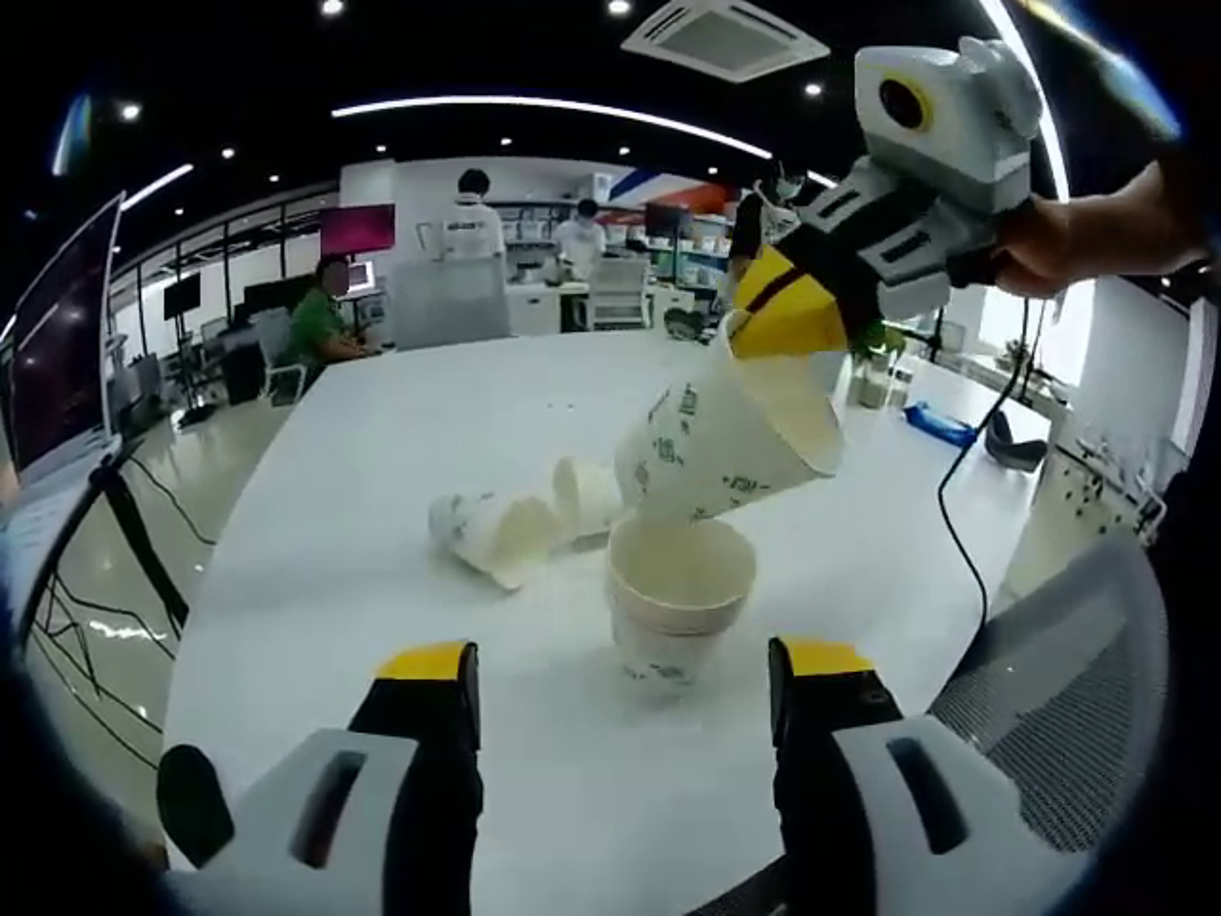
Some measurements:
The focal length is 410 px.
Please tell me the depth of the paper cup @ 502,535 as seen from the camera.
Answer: Close to 0.280 metres.
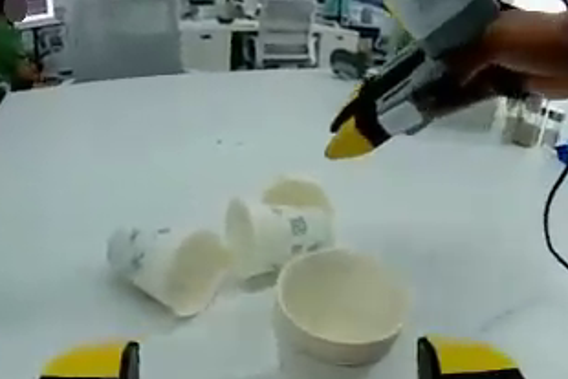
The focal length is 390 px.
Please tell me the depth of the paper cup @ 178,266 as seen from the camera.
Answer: Close to 0.289 metres.
